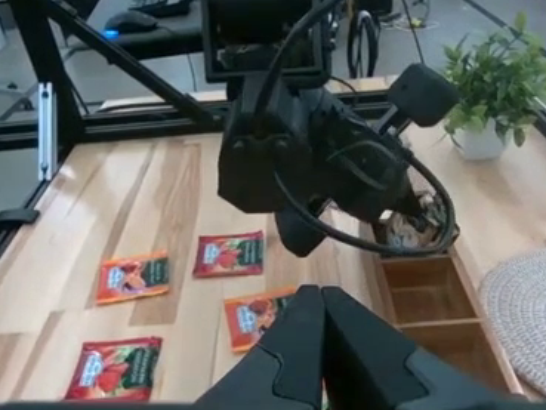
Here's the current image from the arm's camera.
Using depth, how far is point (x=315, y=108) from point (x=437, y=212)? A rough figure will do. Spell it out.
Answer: Seven inches
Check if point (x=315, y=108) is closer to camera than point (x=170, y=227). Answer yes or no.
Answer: Yes
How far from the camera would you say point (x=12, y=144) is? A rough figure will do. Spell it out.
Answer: Thirty-two inches
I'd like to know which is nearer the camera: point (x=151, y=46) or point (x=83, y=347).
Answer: Point (x=83, y=347)
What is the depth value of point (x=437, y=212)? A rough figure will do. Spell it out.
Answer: Eighteen inches
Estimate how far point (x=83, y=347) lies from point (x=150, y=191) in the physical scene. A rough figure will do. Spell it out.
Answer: Ten inches
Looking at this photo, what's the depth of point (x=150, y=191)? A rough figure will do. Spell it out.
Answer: Twenty-six inches
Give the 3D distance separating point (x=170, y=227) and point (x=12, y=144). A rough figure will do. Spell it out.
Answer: Sixteen inches
